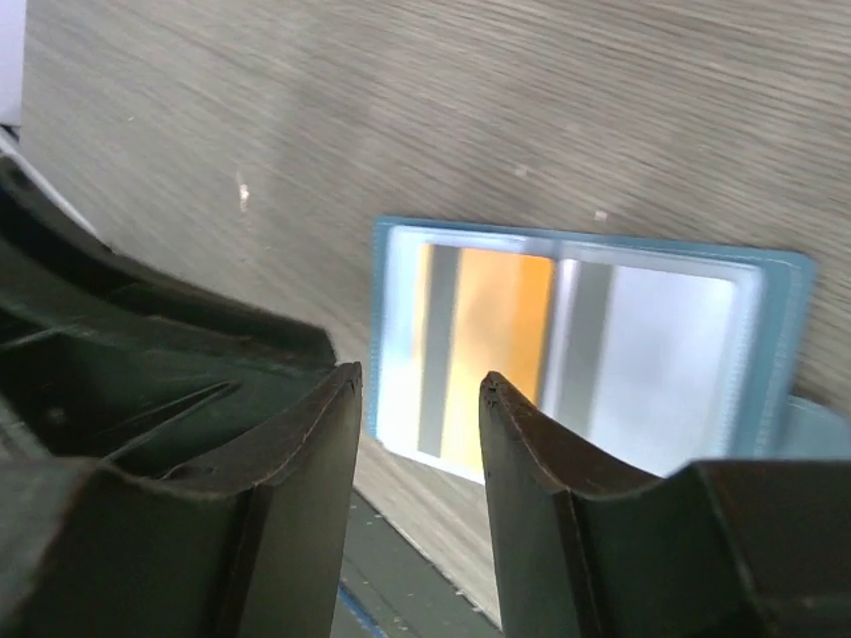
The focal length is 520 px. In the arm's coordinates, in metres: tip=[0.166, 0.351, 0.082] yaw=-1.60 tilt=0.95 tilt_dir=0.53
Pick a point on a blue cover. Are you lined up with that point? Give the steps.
Blue cover: at (787, 271)
Spot straight below the gripper: (504, 355)
Gap right in the image ≈ 0.084 m
Gap up in the image ≈ 0.032 m
Image right, in the arm's axes = (cos(yaw), sin(yaw)) = (cos(-1.60), sin(-1.60)) = (-0.029, -1.000)
Image up, in the arm's axes = (-sin(yaw), cos(yaw)) = (1.000, -0.029)
Move = gap right · image right + gap up · image up = 0.084 · (-0.029, -1.000) + 0.032 · (1.000, -0.029) = (0.030, -0.085) m
Target = tip + move = (0.166, 0.351) + (0.030, -0.085) = (0.196, 0.266) m
Distance to move = √(0.030² + (-0.085)²) = 0.090 m
Lined up (within 0.02 m)? 0.090 ≥ 0.02, so no
